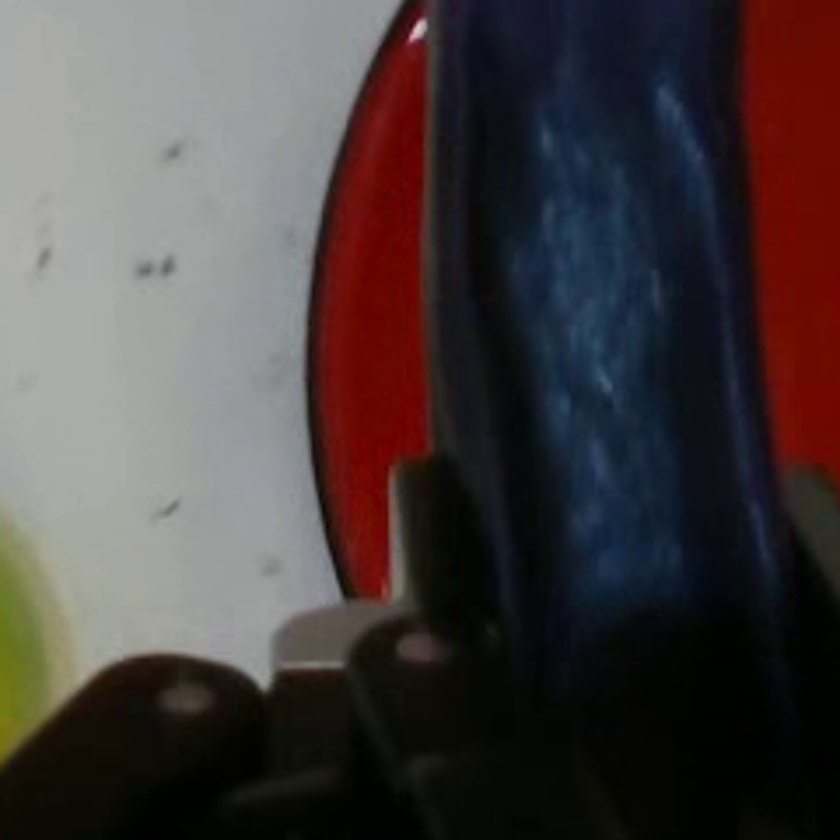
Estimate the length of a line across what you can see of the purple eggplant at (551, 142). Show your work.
Actual size ≈ 2.3 cm
Edges: (431, 151), (739, 130)
Size in pixels = √((739 - 431)² + (151 - 130)²) = 309 px
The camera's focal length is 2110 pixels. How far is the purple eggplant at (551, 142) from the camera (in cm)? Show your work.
Depth = focal length · actual size / size in pixels = 2110 · 2.3 / 309 = 15.7 cm
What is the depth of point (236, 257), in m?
0.418
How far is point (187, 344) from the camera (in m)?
0.419
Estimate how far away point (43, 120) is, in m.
0.442
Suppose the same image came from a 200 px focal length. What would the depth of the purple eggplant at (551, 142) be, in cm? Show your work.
Depth = focal length · actual size / size in pixels = 200 · 2.3 / 309 = 1.5 cm
